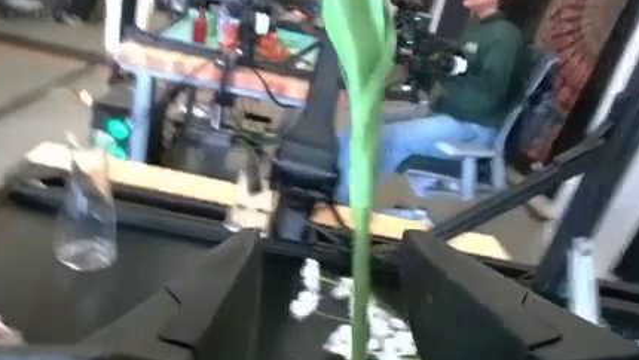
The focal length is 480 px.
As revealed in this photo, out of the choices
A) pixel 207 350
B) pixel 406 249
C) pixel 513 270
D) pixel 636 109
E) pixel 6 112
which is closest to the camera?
pixel 207 350

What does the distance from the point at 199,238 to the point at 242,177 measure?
0.177 meters

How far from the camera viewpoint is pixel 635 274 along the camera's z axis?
2.474 meters

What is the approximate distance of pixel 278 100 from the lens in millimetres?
1548

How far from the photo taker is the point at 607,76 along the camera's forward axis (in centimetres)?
288.0

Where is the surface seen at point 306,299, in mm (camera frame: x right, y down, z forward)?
(-15, 136, 549)

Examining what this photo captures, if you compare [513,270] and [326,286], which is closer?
[326,286]

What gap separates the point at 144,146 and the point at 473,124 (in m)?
1.302

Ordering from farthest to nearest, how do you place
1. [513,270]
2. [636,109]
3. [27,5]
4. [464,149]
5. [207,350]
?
[27,5], [464,149], [513,270], [636,109], [207,350]

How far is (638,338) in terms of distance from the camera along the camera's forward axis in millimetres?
695

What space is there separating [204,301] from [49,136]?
3131 mm

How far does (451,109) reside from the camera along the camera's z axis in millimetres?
1992

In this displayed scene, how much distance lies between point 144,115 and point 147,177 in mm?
1012

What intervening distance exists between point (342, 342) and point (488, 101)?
1.679 meters

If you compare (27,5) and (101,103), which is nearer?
(101,103)

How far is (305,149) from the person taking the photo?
587 mm

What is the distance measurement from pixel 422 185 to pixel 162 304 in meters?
2.066

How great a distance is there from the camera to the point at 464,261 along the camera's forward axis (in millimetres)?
88

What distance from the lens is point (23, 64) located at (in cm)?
378.6

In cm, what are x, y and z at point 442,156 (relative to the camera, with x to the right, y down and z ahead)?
(50.5, -9.6, 203.0)

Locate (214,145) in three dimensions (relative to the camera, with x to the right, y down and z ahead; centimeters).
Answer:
(-56.9, -18.9, 257.8)

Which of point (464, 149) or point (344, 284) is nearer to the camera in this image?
point (344, 284)

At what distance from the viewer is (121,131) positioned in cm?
204.0
